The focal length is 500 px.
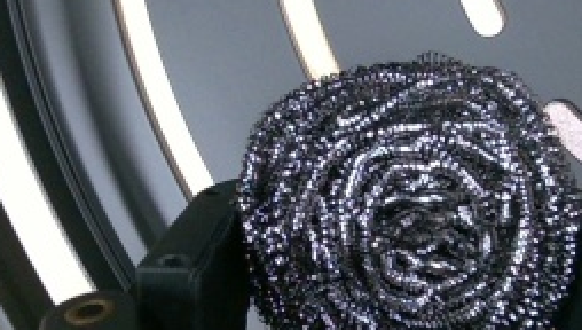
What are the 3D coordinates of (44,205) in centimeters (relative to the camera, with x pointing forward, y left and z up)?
(14.0, 6.5, -1.1)

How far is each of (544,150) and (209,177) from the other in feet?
0.283

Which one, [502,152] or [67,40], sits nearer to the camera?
[502,152]

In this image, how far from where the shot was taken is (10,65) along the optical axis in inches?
5.48

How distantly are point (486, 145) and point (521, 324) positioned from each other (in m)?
0.025

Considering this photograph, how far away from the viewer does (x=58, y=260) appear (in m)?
0.140

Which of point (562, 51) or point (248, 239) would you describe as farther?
point (562, 51)

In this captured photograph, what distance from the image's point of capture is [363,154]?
0.066 meters

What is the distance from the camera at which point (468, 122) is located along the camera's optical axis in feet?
0.208

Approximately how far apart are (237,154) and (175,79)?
25 millimetres

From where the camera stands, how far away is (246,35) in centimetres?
12.7

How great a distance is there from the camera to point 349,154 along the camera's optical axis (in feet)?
0.220

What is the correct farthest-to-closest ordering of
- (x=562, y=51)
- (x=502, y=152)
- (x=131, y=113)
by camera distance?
(x=131, y=113) > (x=562, y=51) > (x=502, y=152)

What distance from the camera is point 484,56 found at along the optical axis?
116 millimetres

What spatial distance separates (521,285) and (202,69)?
0.094 meters

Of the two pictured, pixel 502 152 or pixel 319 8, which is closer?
pixel 502 152

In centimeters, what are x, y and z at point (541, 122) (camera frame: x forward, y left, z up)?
(6.5, -3.4, 0.6)

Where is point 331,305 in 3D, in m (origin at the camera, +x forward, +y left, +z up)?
(0.067, -0.006, -0.019)

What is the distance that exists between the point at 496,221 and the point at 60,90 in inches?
4.55

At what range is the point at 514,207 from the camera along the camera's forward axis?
2.48 inches

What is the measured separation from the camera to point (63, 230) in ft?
0.455

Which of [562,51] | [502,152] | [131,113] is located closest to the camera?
[502,152]
